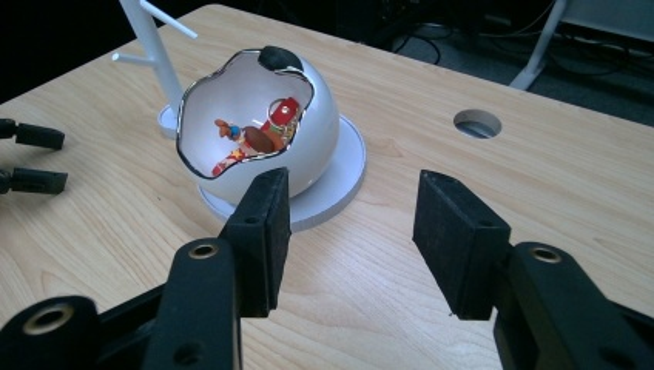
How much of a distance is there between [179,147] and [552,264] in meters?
0.261

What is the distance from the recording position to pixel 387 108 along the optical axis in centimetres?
39.0

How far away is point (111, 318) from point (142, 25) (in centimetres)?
32.7

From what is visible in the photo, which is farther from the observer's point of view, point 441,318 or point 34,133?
point 34,133

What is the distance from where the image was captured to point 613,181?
0.301 meters

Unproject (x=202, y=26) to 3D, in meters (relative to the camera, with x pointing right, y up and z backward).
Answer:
(-0.213, 0.272, -0.574)

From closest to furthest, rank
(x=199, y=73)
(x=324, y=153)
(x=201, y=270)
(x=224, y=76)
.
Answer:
(x=201, y=270) < (x=324, y=153) < (x=224, y=76) < (x=199, y=73)

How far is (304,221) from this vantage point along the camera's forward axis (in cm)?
28.3

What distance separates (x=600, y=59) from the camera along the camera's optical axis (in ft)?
5.005

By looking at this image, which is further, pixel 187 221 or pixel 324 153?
pixel 187 221

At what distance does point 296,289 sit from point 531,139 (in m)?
0.278

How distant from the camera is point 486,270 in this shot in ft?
0.247

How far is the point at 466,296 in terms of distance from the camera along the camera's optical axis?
0.078 meters

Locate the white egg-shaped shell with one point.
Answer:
(258,122)

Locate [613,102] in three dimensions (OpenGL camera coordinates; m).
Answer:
(1.149, 0.330, -1.334)

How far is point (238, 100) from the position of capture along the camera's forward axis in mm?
318

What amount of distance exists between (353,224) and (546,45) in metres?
1.481

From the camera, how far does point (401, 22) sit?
1628 millimetres
